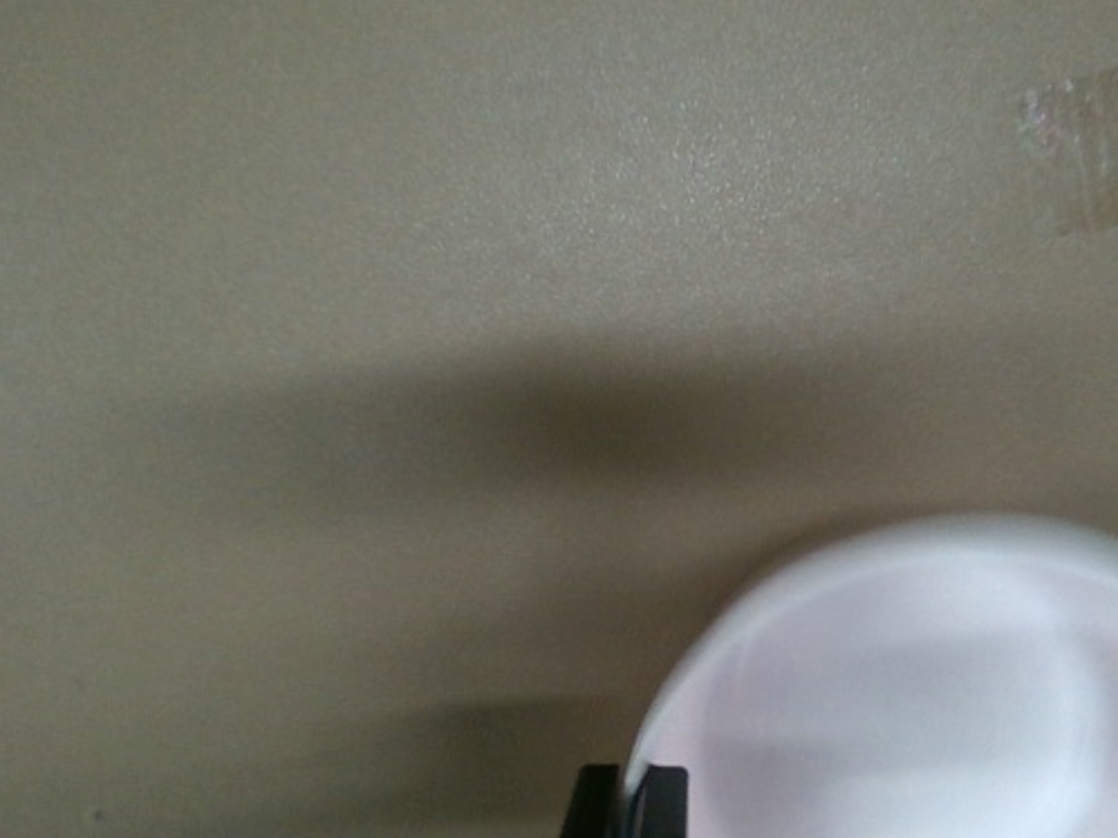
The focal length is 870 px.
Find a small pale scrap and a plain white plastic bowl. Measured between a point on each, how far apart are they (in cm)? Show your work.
Small pale scrap: pixel (1078, 131), depth ≈ 16.8 cm
Plain white plastic bowl: pixel (995, 724), depth ≈ 18.5 cm
Offset in the image plane ≈ 12.1 cm
Depth offset = 18.5 − 16.8 = 1.7 cm
Straight-line distance = √(offset in the image plane² + depth offset²) = √(12.1² + 1.7²) = 12.2 cm
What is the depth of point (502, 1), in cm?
15.9
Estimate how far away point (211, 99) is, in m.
0.161
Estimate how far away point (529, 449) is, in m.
0.177
